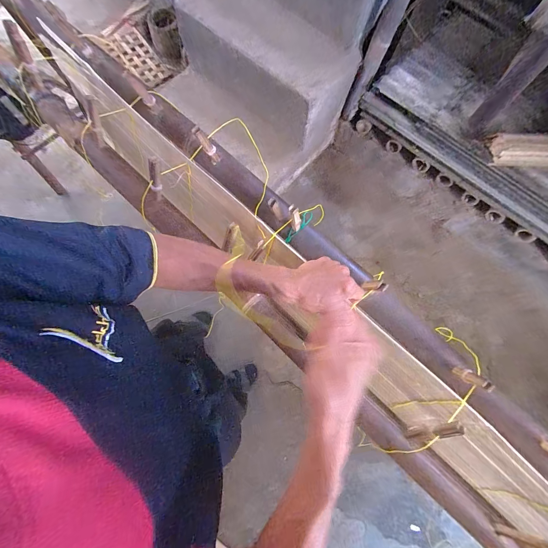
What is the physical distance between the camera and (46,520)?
14.4 cm

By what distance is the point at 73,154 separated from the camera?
1.387 metres

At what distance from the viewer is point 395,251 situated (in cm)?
134.4

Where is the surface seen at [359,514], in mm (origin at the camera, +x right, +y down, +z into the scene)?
(333, 937, 1074)

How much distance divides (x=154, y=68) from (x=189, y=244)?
1.747m

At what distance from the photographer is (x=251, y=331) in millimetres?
1237

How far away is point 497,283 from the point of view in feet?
4.267

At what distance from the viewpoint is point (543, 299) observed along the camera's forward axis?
1.208m

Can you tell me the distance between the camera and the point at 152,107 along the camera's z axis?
0.490 meters

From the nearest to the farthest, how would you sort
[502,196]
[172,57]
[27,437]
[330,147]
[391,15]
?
1. [27,437]
2. [391,15]
3. [502,196]
4. [330,147]
5. [172,57]

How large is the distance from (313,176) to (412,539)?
162.0cm

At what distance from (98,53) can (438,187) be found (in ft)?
4.287

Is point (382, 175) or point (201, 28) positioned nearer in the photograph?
point (201, 28)

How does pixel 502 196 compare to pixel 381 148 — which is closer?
pixel 502 196

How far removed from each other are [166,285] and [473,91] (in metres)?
1.341

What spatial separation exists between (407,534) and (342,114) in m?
1.781

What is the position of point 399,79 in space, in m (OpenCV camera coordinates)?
(0.497, -0.773, 1.092)

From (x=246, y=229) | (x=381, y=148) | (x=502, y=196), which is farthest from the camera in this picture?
(x=381, y=148)

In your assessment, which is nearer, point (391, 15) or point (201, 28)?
point (391, 15)

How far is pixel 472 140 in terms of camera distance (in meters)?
1.023

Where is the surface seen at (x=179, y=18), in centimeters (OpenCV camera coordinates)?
(-43.3, -117.3, 126.5)

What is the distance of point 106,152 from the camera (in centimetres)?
47.7

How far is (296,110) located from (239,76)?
28.7 centimetres
